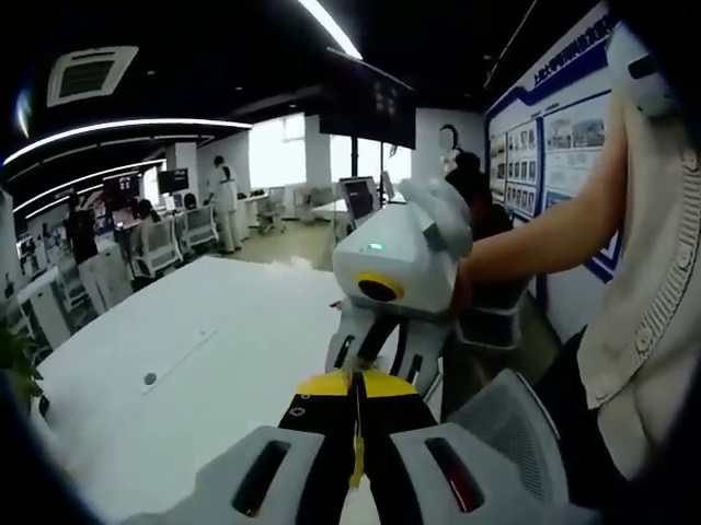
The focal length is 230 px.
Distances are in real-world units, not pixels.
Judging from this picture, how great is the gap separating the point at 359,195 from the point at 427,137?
157.36 inches

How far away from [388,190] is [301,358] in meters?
1.721

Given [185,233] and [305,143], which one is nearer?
[185,233]

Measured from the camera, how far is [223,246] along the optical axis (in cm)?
343.3

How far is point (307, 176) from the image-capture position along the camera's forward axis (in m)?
4.821

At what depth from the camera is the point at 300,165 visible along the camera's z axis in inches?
188.19

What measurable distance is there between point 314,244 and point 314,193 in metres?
1.534

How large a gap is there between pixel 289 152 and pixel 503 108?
14.471 ft

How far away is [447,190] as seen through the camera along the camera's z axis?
0.122m

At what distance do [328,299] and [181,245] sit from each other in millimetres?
2934

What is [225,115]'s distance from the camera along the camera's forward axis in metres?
3.663

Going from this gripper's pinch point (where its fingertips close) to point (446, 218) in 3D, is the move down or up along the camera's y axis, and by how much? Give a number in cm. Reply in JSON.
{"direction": "up", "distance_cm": 7.4}

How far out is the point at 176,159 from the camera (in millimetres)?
4343

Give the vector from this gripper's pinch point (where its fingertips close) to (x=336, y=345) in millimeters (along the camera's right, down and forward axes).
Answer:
(-11, 12, 45)

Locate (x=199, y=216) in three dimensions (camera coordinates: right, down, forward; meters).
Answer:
(-2.132, -0.646, 2.640)

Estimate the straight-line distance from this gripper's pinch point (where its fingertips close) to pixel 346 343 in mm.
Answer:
46

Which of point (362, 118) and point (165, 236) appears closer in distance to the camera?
point (362, 118)

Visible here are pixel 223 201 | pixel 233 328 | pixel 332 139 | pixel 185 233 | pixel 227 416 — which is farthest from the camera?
pixel 332 139

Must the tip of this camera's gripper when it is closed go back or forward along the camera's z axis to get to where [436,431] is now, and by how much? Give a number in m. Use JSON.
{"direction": "back", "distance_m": 0.074}

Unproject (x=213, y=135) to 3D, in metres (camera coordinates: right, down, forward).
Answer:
(-3.864, -3.490, 4.752)

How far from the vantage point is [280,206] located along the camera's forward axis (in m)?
4.565

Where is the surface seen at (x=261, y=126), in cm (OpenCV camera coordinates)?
(-228.7, -334.4, 463.6)

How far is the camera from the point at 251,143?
4.860m

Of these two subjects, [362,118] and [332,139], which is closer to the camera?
[362,118]

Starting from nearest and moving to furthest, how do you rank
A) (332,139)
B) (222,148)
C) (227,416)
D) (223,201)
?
(227,416) < (223,201) < (332,139) < (222,148)

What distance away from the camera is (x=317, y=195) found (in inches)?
183.44

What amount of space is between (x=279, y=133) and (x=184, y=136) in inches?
106.68
